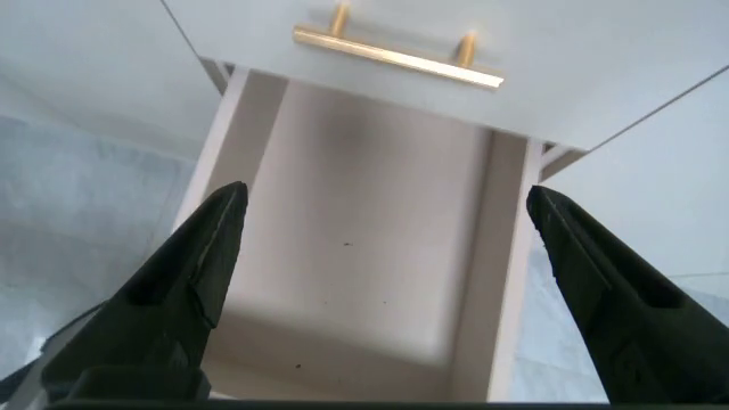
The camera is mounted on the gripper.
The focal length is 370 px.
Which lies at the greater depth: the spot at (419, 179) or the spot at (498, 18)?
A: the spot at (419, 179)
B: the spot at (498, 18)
A
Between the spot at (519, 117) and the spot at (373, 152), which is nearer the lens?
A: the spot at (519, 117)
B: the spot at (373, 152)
A
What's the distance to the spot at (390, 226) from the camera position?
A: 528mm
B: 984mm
A
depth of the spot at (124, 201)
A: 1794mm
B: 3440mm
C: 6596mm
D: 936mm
D
